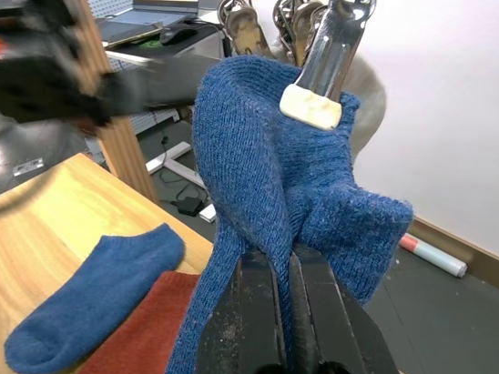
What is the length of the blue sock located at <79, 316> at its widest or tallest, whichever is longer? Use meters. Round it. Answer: 0.18 m
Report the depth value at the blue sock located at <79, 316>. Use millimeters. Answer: 297 mm
